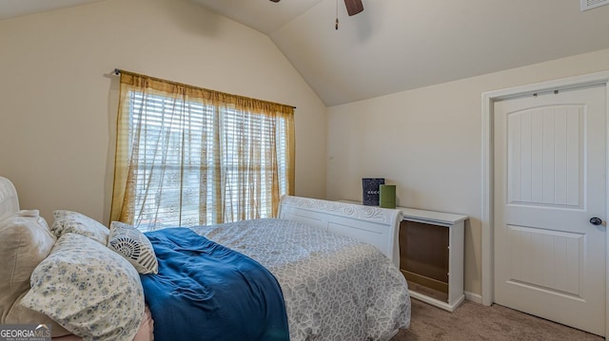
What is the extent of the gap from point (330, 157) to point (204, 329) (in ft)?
10.9

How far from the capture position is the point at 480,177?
264 centimetres

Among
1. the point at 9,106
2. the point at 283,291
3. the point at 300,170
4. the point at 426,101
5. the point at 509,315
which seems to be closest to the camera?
the point at 283,291

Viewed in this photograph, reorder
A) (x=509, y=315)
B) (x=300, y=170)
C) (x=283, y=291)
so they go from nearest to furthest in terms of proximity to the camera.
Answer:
(x=283, y=291) → (x=509, y=315) → (x=300, y=170)

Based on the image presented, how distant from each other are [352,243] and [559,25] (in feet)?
7.84

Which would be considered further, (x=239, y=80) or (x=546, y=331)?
(x=239, y=80)

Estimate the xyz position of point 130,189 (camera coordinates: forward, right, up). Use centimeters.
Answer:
(243, -163, -18)

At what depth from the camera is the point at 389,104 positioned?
11.1 ft

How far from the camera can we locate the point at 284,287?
1.39 m

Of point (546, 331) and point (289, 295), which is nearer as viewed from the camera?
point (289, 295)

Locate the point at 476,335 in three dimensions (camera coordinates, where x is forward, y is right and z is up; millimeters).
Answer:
(2082, 1379, -1330)

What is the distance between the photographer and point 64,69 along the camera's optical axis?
2168 mm

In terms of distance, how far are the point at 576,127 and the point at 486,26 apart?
45.4 inches

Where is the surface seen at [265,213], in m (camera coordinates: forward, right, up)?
(3.40, -0.52, -0.56)

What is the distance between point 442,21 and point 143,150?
309cm

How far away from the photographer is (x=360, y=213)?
2.21m

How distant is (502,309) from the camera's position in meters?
2.51

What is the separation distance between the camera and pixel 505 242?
8.41 ft

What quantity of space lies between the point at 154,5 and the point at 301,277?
296cm

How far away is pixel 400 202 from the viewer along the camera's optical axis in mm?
3271

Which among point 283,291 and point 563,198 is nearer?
point 283,291

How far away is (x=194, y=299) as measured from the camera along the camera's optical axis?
1144 millimetres

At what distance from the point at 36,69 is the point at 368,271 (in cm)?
299
